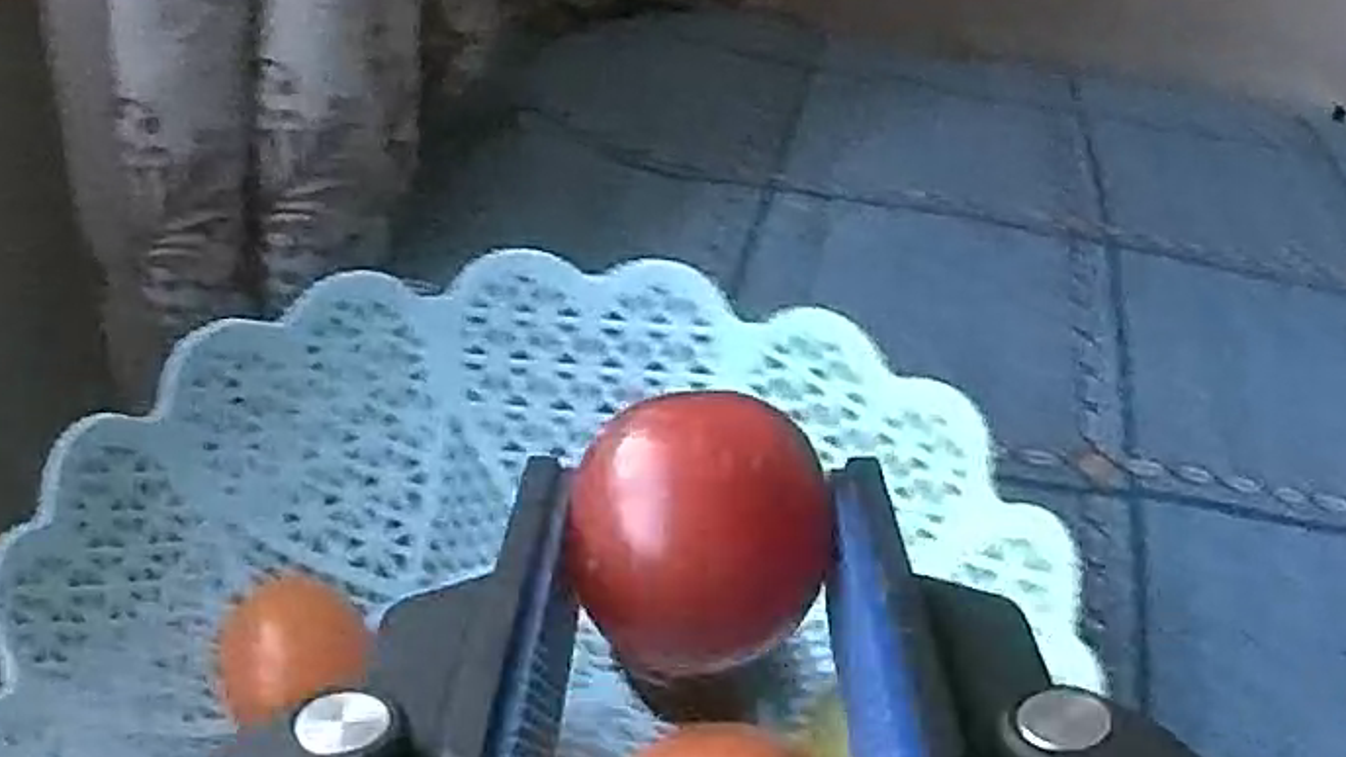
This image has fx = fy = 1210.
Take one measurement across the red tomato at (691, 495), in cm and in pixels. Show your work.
Actual size ≈ 2.7 cm
Endpoints: (671, 396), (726, 667)
Size in pixels = √((726 − 671)² + (667 − 396)²) = 277 px
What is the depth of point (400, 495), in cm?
28.9
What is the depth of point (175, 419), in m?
0.258
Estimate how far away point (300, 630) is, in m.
0.225
